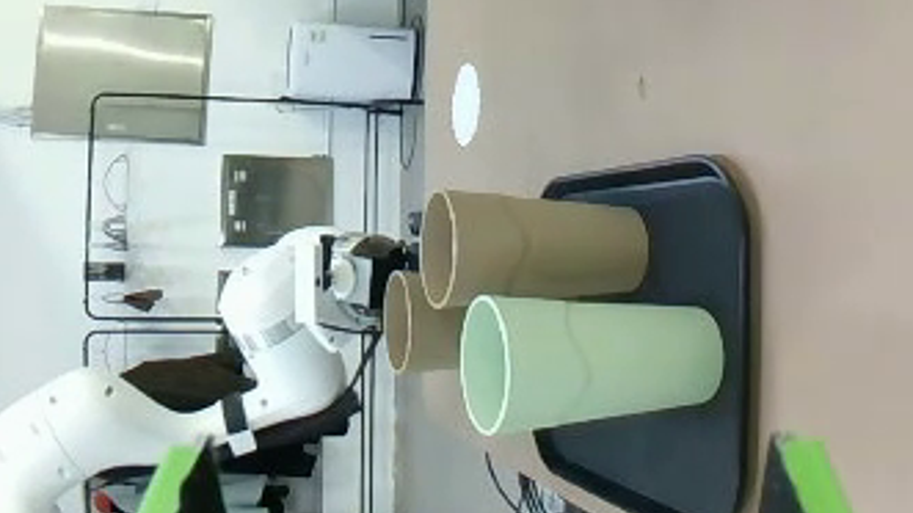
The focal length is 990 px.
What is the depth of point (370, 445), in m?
4.616
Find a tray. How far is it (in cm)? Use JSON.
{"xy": [674, 470], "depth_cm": 68.4}
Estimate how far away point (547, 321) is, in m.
0.594
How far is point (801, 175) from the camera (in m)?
0.563
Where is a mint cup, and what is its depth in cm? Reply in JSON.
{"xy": [539, 362], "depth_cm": 58.0}
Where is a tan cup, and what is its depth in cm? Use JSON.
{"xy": [484, 244], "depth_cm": 68.1}
